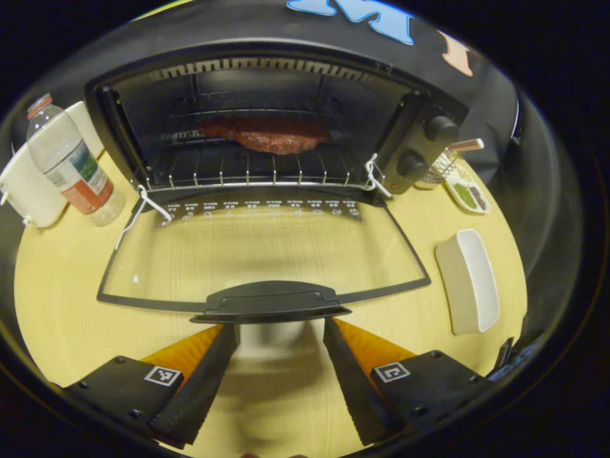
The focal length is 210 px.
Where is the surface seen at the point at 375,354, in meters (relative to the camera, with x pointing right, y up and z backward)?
(0.042, -0.077, -0.088)

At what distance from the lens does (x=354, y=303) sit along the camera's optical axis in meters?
0.182

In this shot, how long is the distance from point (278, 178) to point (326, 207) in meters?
0.068

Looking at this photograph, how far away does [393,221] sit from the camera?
247 millimetres

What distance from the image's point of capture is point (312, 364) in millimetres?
144

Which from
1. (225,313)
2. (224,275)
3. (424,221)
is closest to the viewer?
(225,313)

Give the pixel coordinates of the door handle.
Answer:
(270, 301)

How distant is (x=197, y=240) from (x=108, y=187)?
0.462 ft

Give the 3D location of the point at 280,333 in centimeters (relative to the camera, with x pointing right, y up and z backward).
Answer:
(-1.8, -10.3, -15.5)

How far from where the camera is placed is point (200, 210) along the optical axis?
19.9 centimetres

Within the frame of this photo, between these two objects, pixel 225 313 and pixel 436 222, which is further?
pixel 436 222

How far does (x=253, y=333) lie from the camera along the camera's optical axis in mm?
150

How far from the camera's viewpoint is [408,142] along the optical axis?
0.171 meters

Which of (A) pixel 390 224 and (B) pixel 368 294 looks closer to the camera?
(B) pixel 368 294

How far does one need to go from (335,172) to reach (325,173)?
1.4 centimetres

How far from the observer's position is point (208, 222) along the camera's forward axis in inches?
7.65

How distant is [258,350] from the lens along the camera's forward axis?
0.469 ft

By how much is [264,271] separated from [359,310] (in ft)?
0.336

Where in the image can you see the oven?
(274, 121)

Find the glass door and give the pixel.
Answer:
(262, 254)
